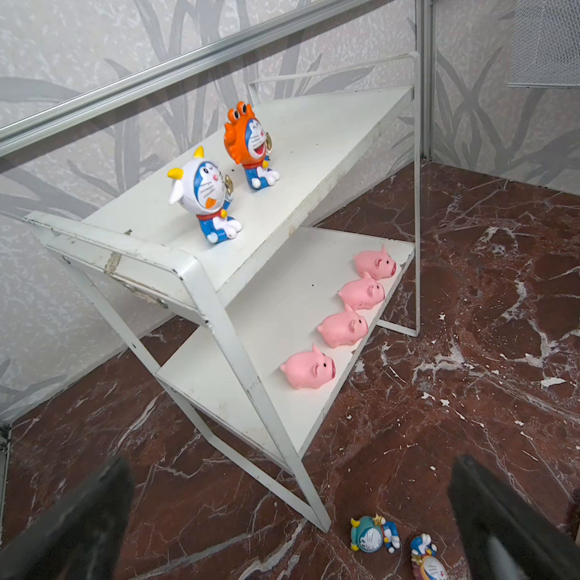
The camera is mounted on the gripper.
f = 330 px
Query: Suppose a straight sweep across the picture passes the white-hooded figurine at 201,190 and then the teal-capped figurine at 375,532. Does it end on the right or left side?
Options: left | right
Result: right
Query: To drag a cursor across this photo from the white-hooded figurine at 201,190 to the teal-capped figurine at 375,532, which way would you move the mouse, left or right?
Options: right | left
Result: right
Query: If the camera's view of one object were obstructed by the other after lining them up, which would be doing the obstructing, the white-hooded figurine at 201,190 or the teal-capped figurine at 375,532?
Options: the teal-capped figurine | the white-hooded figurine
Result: the white-hooded figurine
